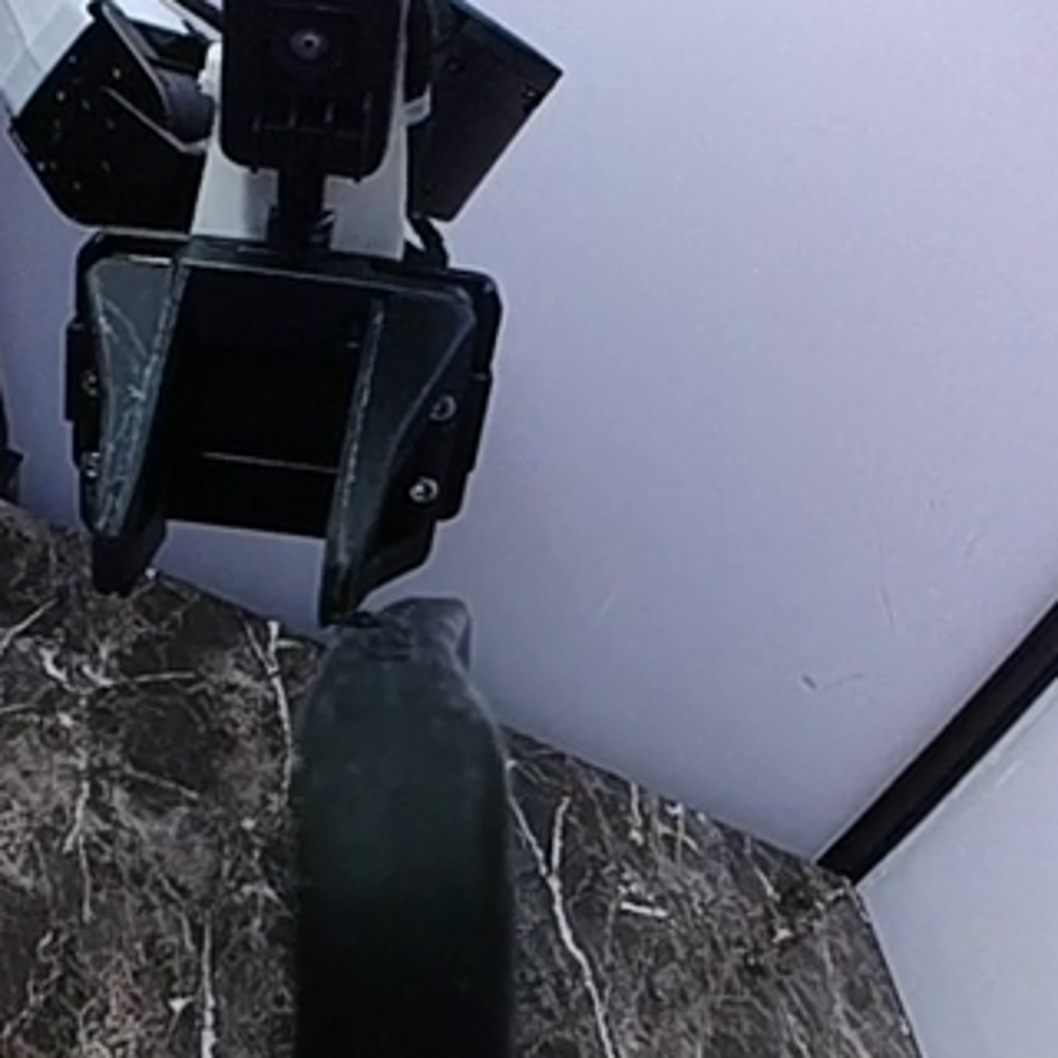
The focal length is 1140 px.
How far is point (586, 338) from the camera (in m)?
0.662
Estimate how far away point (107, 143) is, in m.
0.319
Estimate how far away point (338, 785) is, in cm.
6.0
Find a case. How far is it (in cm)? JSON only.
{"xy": [401, 976], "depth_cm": 5.7}
